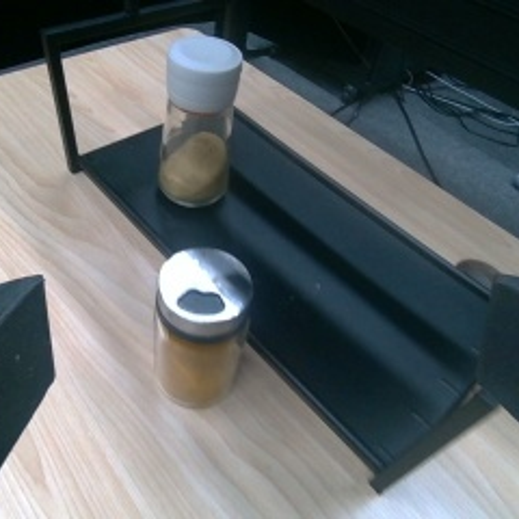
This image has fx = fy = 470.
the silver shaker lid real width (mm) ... 53
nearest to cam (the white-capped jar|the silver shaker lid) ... silver shaker lid
